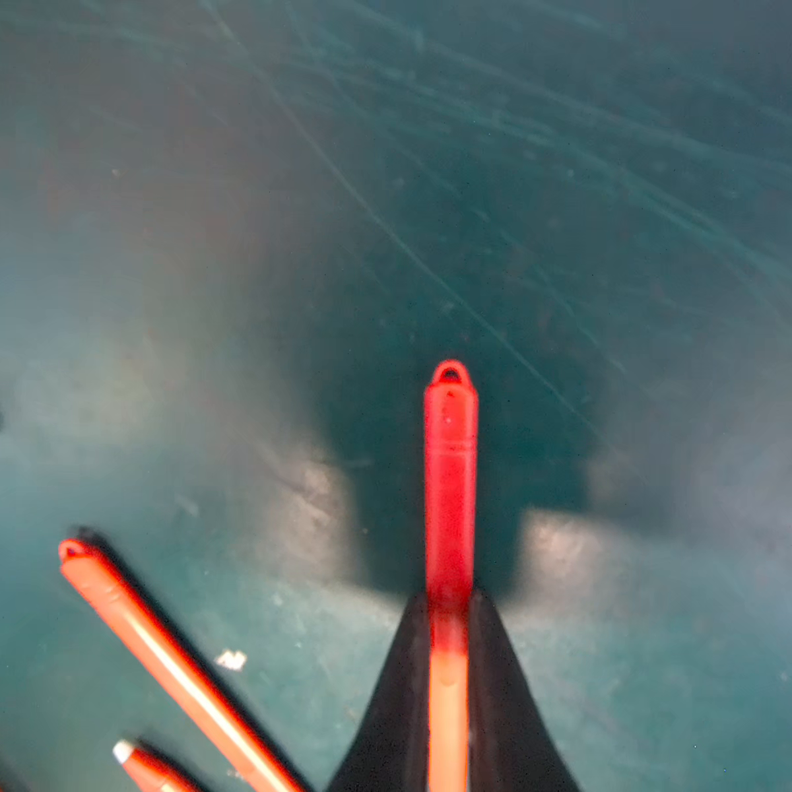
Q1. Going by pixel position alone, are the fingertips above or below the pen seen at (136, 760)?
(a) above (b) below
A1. a

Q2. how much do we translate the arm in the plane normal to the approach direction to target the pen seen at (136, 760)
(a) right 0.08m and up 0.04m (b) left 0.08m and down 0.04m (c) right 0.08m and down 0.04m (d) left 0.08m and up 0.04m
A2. b

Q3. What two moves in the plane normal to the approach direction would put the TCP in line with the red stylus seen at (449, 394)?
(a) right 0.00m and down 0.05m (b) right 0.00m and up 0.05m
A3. b

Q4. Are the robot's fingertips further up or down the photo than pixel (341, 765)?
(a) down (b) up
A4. b

